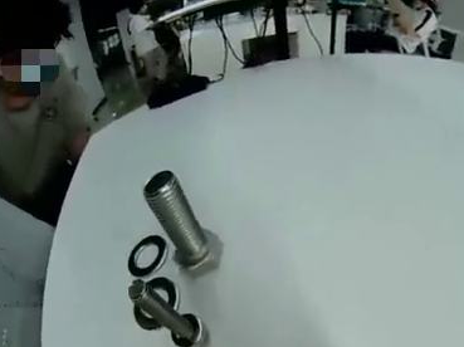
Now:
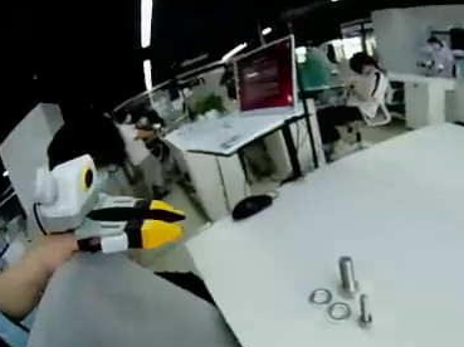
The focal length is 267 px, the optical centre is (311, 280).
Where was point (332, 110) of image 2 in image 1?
[368, 34]
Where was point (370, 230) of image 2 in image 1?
[317, 138]
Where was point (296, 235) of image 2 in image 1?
[193, 131]
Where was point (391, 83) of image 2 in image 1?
[442, 32]
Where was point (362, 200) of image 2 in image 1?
[334, 96]
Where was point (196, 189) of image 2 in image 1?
hidden
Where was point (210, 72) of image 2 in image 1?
out of view
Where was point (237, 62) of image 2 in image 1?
out of view
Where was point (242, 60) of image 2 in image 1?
out of view
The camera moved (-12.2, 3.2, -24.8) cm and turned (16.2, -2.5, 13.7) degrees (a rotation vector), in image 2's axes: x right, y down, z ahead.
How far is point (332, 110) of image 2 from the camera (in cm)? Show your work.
Same point in image 1: (368, 34)
Lens distortion: too large to triangulate
Estimated depth ≈ 219.3 cm
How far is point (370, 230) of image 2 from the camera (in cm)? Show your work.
Same point in image 1: (317, 138)
Lens distortion: too large to triangulate
Estimated depth ≈ 50.4 cm
